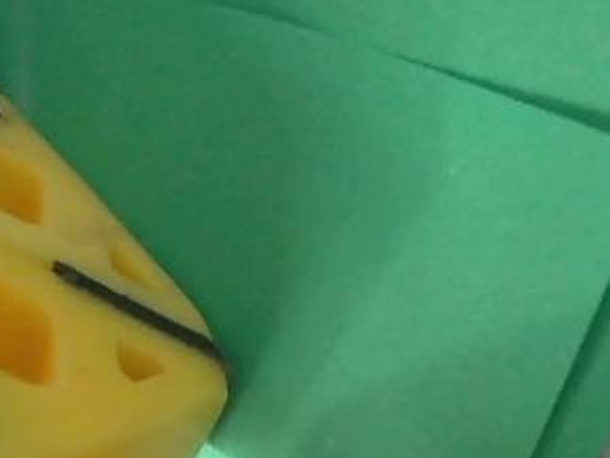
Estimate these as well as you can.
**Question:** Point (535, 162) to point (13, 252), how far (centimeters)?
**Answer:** 4.3

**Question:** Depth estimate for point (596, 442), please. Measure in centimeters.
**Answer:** 6.5

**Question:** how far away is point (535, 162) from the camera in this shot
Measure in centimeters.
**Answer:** 6.4

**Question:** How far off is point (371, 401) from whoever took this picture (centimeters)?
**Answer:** 7.4

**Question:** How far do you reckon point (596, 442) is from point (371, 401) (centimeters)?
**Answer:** 1.9

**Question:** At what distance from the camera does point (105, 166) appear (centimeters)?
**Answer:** 8.7

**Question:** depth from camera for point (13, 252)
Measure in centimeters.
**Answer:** 6.7

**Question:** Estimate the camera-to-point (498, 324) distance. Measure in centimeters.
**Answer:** 6.7

